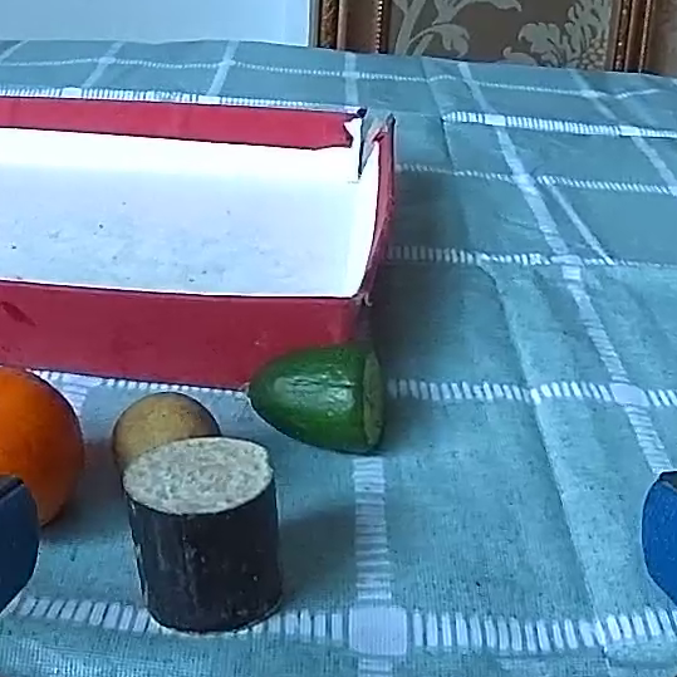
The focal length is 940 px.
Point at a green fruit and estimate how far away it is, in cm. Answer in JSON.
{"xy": [327, 395], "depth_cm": 26.1}
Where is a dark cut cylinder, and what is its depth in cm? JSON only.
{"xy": [201, 496], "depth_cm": 19.5}
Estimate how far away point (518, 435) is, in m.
0.281
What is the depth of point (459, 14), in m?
0.993
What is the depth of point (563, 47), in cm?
104.6
